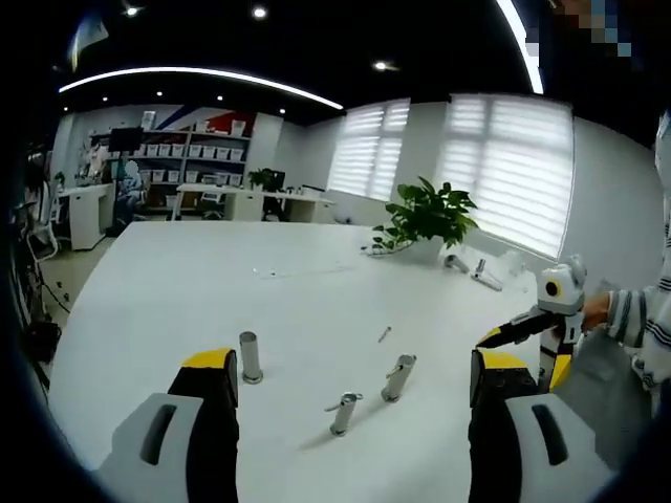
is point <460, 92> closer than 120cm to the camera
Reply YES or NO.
NO
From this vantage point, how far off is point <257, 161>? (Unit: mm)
4556mm
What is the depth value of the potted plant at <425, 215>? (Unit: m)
0.857m
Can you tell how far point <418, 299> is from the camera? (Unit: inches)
21.7in
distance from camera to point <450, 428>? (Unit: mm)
188mm
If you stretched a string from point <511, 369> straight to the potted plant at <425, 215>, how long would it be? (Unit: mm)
845mm
